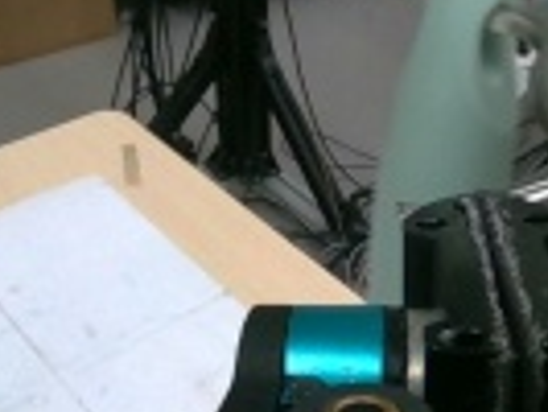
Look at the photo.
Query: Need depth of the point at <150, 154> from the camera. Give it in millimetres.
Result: 842mm
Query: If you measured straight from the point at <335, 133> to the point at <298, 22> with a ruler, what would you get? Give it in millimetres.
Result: 558mm
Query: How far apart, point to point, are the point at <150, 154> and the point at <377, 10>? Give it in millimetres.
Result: 1842mm
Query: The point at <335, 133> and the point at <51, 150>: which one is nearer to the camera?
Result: the point at <51, 150>
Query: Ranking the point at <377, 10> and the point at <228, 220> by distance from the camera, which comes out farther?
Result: the point at <377, 10>
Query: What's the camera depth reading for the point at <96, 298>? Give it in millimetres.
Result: 663mm
